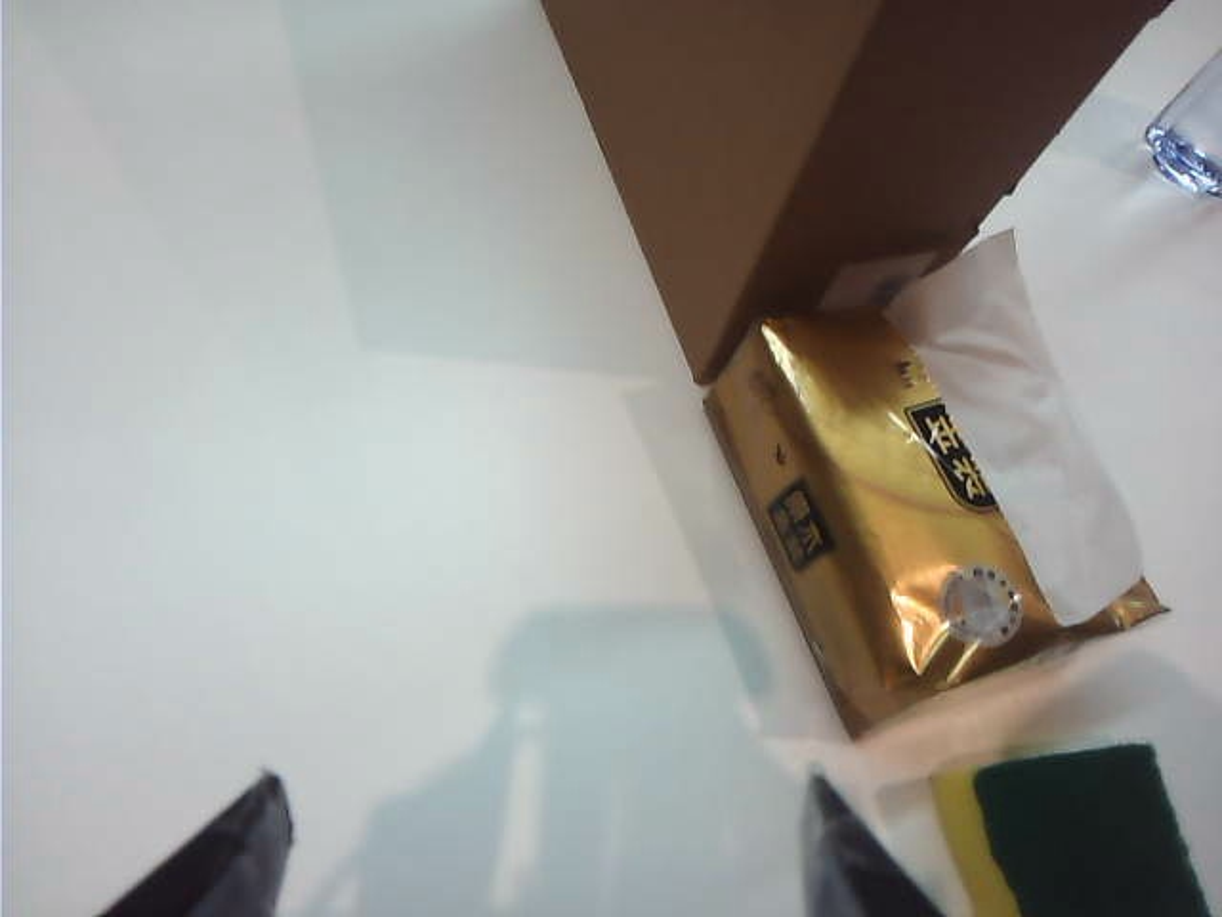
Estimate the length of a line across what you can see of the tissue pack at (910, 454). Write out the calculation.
True size ~ 12.5 cm
Edge pixels: (850, 314), (1003, 668)
Size in the image = sqrt((1003 - 850)**2 + (668 - 314)**2) = 386 px
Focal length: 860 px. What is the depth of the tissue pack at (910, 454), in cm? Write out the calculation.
Depth = focal length * true size / size in the image = 860 * 12.5 / 386 = 27.8 cm
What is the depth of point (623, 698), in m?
0.28
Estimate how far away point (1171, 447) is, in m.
0.39
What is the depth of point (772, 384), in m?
0.29
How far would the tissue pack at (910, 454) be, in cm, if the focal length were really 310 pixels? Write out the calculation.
Depth = focal length * true size / size in the image = 310 * 12.5 / 386 = 10.0 cm
